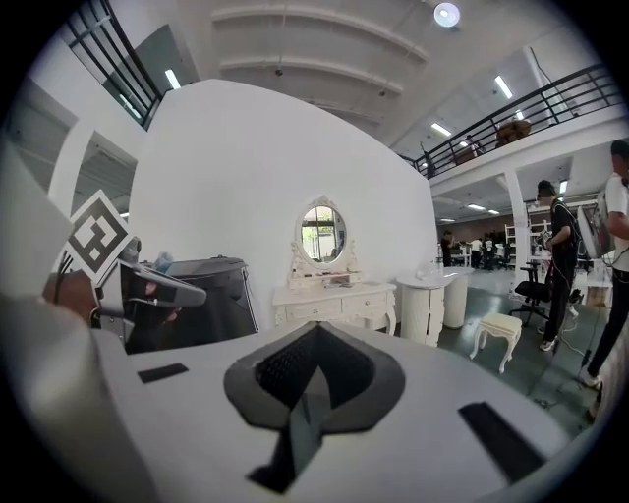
Depth to the point at (362, 226), please. I need it in meters. Tell me briefly.
=> Roughly 1.52 metres from the viewpoint.
Estimate the distance from the camera to the point at (309, 179). I need it in meters. Answer in a sentence.
=> Its depth is about 1.38 metres.
Can you tell how far the point at (408, 148) is from the camera? I need it in meters. Tell me briefly.
=> Looks like 4.03 metres.
Need to know how much deeper the point at (454, 210) is than the point at (334, 202). I need it in meters. Answer in a sentence.
=> I'd say 2.36 metres.
Could you estimate how far the point at (369, 262) is from the camera? I need it in meters. Answer in a sentence.
=> It's 1.54 metres away.
Could you work out the distance between the point at (408, 148) and the point at (362, 226)? I need it in meters. Answer in a sentence.
=> The distance is about 4.86 metres.
